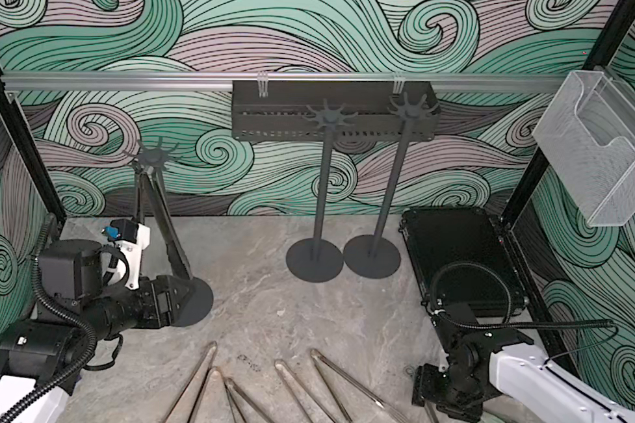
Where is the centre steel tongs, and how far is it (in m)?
(251, 419), 0.896 m
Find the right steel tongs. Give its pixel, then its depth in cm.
(283, 382), 94.2 cm
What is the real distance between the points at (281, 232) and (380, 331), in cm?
36.0
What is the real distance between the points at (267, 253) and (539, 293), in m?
0.671
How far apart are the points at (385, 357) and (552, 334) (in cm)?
40.5
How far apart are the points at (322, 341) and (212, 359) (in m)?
0.235
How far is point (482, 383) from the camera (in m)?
0.638
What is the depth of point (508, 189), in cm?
120.8
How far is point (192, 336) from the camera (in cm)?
101.5
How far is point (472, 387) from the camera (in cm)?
70.3
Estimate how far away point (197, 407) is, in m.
0.902
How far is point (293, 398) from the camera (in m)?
0.918
